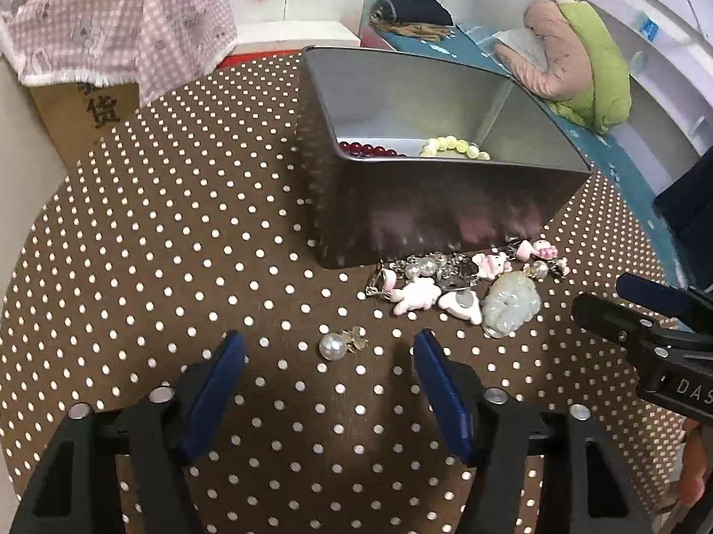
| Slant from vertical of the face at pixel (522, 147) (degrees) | 2° |
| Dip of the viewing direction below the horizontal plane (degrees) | 60° |
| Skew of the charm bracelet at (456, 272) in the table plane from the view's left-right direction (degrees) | 9° |
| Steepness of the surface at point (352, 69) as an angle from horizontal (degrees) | 89° |
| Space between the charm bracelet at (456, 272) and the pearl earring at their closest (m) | 0.016 m |
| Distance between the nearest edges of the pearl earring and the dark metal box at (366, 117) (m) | 0.029 m |
